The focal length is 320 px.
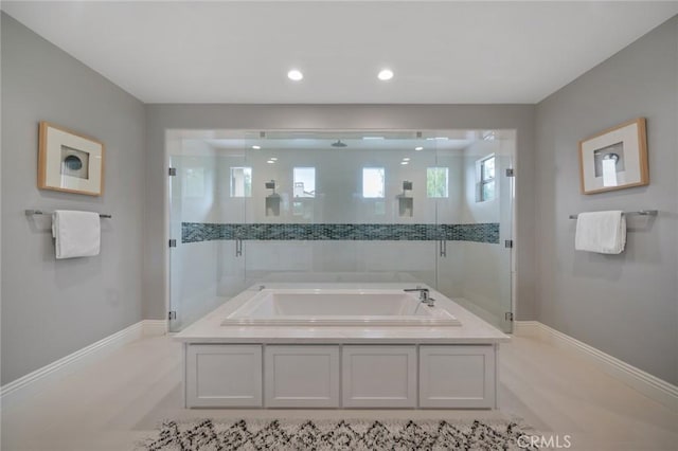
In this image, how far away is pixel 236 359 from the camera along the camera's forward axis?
1.95 metres

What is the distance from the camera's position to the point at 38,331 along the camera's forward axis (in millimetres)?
2186

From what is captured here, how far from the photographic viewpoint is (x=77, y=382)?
7.61 ft

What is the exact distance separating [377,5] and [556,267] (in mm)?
2795

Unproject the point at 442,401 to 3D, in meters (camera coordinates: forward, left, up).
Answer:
(1.93, -0.63, -1.08)

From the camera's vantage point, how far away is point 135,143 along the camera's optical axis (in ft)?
10.6

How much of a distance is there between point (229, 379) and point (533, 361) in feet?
8.05

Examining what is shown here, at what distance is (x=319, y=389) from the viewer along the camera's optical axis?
195 cm

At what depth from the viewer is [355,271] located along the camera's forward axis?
382 cm

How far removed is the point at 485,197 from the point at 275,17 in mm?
3106

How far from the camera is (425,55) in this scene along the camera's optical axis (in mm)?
2420

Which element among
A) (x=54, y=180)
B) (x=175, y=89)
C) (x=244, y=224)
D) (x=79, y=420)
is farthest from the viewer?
(x=244, y=224)

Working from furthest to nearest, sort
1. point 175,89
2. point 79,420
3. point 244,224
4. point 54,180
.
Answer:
point 244,224
point 175,89
point 54,180
point 79,420

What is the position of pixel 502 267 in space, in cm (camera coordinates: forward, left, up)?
(356, -185, -47)

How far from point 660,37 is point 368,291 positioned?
9.25 ft

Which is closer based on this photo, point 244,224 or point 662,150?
point 662,150

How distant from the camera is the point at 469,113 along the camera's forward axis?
11.0 ft

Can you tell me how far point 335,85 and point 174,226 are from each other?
2314 millimetres

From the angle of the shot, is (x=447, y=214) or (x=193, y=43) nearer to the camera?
(x=193, y=43)

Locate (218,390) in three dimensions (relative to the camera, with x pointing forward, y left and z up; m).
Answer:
(1.95, 0.74, -1.02)

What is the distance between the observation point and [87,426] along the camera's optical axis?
1.81m

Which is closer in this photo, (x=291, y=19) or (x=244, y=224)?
(x=291, y=19)

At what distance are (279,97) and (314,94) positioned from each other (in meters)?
0.37
